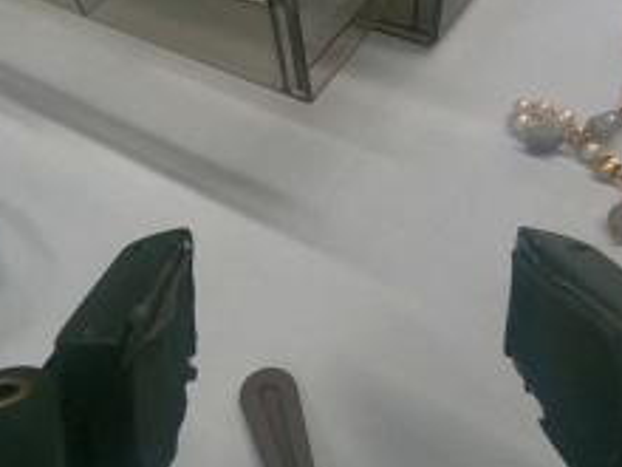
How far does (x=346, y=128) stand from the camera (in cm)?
19.0

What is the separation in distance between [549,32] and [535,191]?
0.070 meters

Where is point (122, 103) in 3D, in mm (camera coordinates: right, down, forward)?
(-63, -43, 205)

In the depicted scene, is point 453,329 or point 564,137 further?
point 564,137

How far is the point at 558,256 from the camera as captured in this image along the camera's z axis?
0.086 m

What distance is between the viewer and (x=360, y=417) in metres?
0.138

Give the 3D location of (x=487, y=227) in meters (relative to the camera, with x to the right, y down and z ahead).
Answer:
(0.047, -0.001, 0.165)

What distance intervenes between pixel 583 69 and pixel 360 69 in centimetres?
7.1

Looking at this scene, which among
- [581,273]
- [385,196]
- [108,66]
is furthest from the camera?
[108,66]

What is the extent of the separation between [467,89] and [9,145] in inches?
5.82

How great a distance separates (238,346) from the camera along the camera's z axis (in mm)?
150

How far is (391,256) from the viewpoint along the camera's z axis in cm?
16.2

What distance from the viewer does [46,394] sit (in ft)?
0.213

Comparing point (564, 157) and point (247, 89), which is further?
point (247, 89)

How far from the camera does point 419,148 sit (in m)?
0.183

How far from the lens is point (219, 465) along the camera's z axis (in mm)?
133

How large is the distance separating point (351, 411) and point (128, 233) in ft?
0.263
